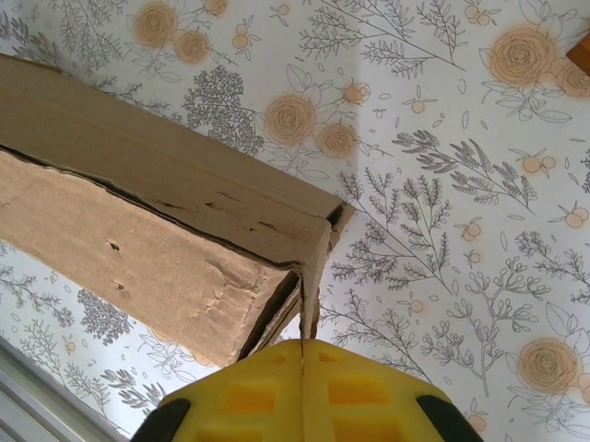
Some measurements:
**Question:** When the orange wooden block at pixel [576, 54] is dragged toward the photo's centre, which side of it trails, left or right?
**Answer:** right

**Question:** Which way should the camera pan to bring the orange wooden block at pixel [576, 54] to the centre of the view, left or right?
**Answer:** right

